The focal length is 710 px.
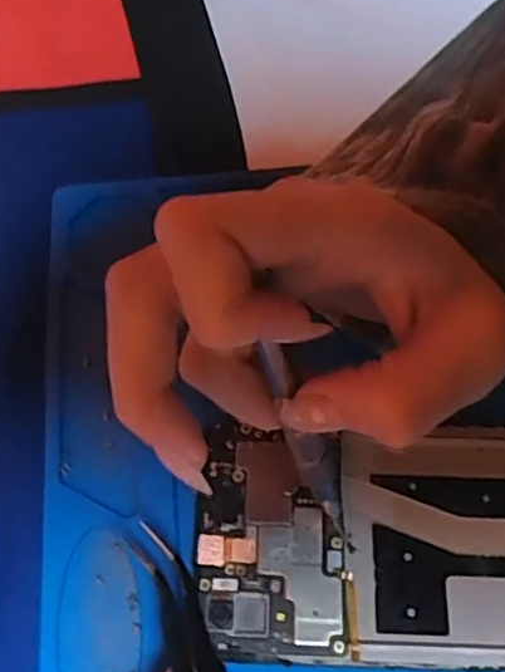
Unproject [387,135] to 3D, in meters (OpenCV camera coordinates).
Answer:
(0.051, -0.076, 0.264)

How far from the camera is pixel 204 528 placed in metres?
0.225

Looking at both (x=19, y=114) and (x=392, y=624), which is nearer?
(x=392, y=624)

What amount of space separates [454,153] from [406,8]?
142 millimetres

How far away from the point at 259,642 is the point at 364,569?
3.8cm

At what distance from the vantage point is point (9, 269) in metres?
0.265

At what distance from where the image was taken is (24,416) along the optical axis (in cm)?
24.7

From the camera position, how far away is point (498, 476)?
0.235 metres

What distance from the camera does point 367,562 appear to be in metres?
0.225

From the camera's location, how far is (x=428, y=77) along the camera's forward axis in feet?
0.928

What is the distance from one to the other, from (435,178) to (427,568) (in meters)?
0.119

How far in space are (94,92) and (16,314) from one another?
107mm

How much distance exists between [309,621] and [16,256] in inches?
6.38

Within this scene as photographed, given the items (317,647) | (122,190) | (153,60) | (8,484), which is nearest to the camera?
(317,647)

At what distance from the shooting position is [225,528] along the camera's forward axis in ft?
0.740

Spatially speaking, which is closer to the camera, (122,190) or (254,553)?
(254,553)

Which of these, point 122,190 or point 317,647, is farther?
point 122,190

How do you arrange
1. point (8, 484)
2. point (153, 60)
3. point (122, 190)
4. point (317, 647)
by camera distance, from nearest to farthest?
point (317, 647) → point (8, 484) → point (122, 190) → point (153, 60)

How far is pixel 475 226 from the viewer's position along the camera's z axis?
196 millimetres

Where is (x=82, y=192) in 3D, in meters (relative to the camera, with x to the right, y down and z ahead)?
(-0.066, -0.056, 0.274)

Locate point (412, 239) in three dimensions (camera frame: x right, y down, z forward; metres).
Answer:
(0.036, -0.022, 0.161)

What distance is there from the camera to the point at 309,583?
220 millimetres

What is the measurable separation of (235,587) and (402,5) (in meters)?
0.262
